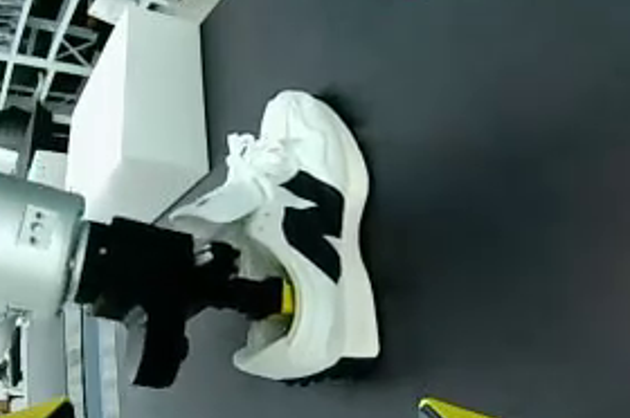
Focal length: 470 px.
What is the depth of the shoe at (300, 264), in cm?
43.2
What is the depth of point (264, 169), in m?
0.414
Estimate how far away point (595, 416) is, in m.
0.229
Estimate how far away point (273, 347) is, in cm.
38.2
